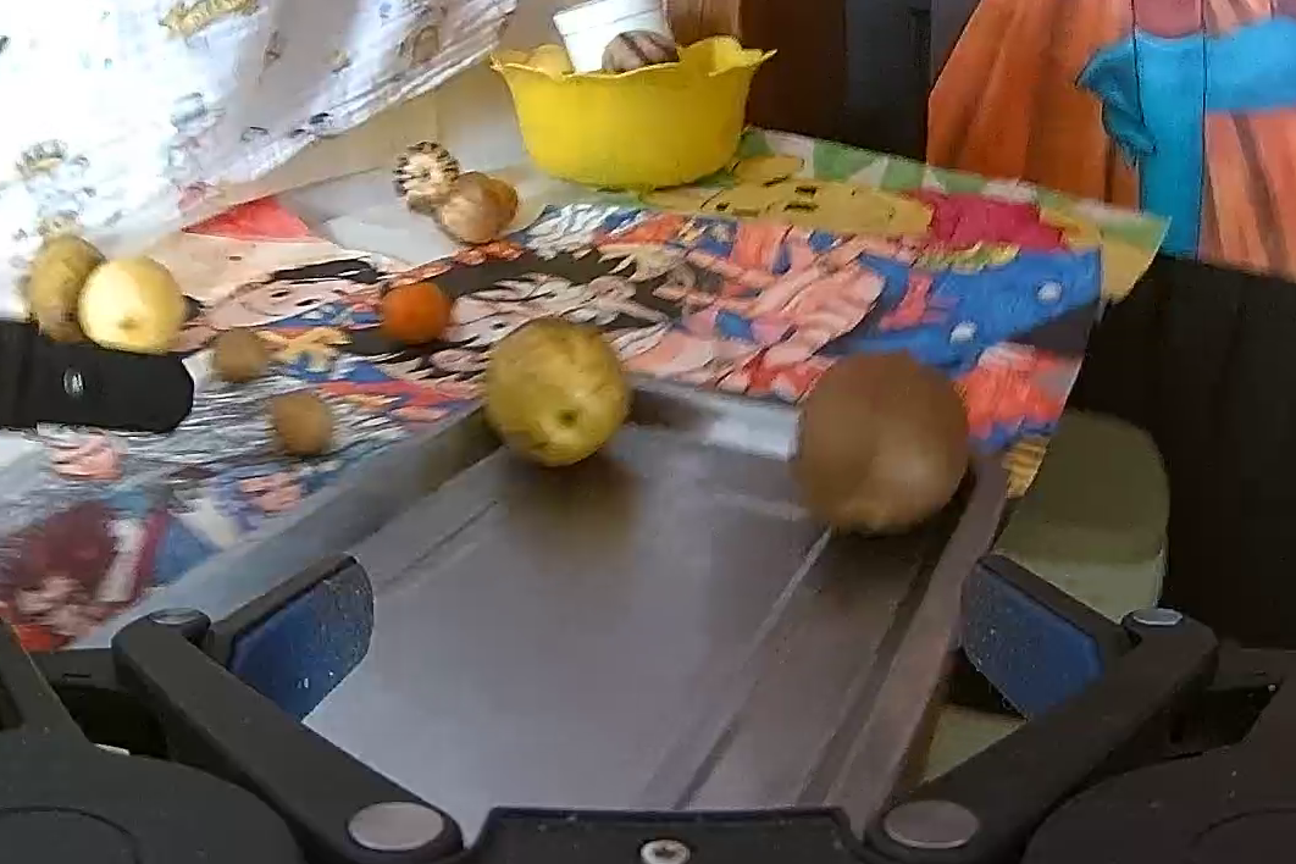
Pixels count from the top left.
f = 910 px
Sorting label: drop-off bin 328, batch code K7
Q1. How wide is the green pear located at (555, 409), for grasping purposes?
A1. 2.1in wide.

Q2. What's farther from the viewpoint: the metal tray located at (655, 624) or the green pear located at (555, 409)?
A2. It would be the green pear.

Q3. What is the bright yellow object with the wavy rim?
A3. It is a bowl.

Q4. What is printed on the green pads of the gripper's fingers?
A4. The pads are blue, with no visible print.

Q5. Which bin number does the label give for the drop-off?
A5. The label gives bin 328.

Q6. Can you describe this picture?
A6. A gripper is open over a metal tray holding two round, fruit-like items, with more round items and a bowl on a surface covered in colourful cartoon pictures.

